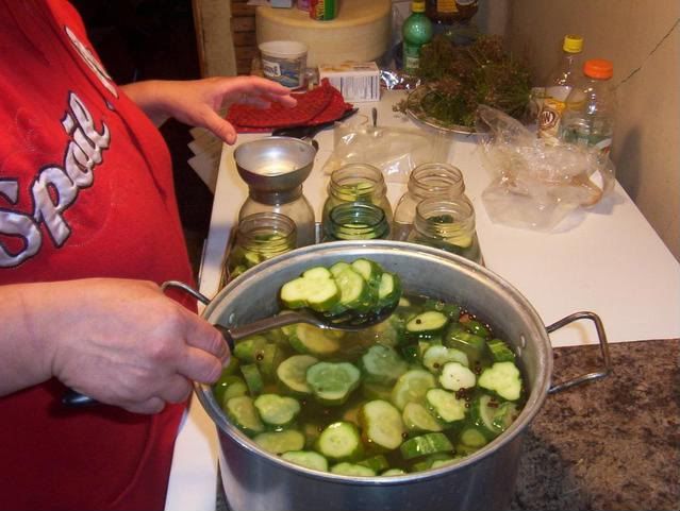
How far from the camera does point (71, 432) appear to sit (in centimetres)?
79

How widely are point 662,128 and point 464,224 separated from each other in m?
0.49

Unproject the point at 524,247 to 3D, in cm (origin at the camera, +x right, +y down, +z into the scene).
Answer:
(31, -1, 109)

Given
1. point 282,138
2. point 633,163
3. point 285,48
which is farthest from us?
point 285,48

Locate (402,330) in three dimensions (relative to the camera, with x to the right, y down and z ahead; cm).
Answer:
(7, 9, 74)

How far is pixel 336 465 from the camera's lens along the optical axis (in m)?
0.58

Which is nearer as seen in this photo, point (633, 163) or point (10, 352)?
point (10, 352)

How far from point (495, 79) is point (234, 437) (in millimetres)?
1116

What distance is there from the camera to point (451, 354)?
70 centimetres

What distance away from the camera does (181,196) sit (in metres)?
2.76

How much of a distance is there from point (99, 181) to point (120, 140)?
11 centimetres

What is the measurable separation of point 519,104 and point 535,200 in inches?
14.5

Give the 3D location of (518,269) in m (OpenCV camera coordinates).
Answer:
(0.29, 0.02, 1.03)

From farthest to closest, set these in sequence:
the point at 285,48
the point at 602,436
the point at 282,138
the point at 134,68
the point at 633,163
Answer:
the point at 134,68
the point at 285,48
the point at 633,163
the point at 282,138
the point at 602,436

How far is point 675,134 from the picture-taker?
3.48ft

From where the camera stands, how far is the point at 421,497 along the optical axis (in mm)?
489

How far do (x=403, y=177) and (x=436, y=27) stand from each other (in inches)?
28.0

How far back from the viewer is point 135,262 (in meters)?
0.82

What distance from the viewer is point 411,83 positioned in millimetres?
1687

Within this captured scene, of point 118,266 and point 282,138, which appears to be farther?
point 282,138

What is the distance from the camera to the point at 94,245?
2.51 feet

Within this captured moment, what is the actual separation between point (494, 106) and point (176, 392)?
1.05 m

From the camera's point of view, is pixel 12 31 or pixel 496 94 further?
pixel 496 94
